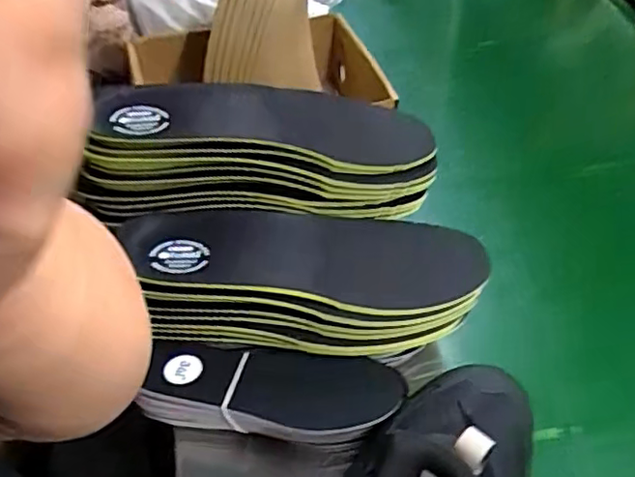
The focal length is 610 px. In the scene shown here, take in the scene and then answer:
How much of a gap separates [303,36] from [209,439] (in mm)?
413

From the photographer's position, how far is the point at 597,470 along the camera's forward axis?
0.49 meters

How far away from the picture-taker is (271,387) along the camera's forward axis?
1.551 ft

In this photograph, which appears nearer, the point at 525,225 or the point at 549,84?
the point at 525,225

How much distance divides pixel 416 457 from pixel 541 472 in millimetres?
247

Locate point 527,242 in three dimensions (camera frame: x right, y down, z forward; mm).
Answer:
(235, 4, 669)

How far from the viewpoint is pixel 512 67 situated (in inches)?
44.15

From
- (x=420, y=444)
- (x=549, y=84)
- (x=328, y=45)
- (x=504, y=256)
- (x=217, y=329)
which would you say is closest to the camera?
(x=420, y=444)

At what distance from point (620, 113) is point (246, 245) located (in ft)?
3.48

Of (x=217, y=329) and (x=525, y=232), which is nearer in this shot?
(x=217, y=329)

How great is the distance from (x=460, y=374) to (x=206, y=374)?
19.5 cm

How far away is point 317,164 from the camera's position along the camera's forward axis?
499mm

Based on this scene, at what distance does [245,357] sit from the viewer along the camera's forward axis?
18.85 inches

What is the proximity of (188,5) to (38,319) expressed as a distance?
0.70 meters

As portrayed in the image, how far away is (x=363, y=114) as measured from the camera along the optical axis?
0.54 metres

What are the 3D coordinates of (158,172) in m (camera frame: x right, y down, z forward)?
(-0.123, -0.051, 0.495)

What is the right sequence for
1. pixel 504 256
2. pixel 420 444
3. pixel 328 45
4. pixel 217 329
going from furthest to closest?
1. pixel 328 45
2. pixel 504 256
3. pixel 217 329
4. pixel 420 444

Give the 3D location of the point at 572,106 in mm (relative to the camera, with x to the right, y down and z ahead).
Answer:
(524, -270, 1233)

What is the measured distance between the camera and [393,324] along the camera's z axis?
464 mm

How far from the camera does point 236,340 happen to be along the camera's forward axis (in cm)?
48.6

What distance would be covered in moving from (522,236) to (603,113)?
28.44 inches

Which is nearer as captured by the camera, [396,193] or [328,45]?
[396,193]

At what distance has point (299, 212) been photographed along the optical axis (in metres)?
0.53
